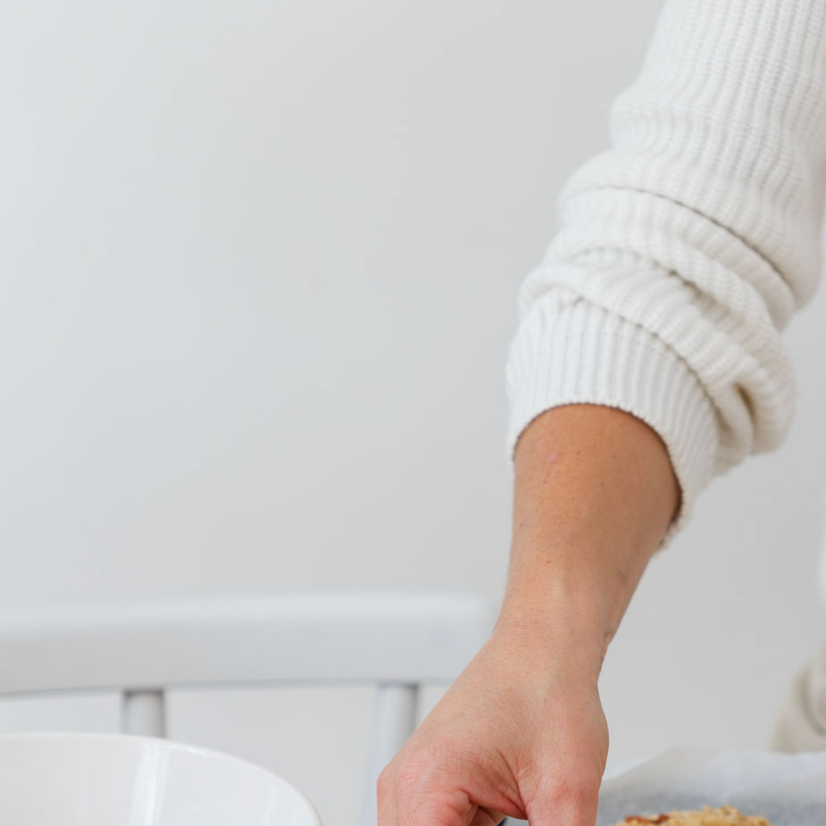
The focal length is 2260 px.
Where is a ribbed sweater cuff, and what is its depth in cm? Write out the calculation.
Location: (614, 383)
Edge pixels: (518, 331), (717, 444)
Size in the image = √((717 - 518)² + (444 - 331)²) = 229 px
Actual size ≈ 10.4 cm
Depth = focal length · actual size / size in the image = 2260 · 10.4 / 229 = 102.6 cm
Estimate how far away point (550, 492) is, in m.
0.969
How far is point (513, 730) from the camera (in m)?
0.831
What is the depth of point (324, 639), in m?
1.291
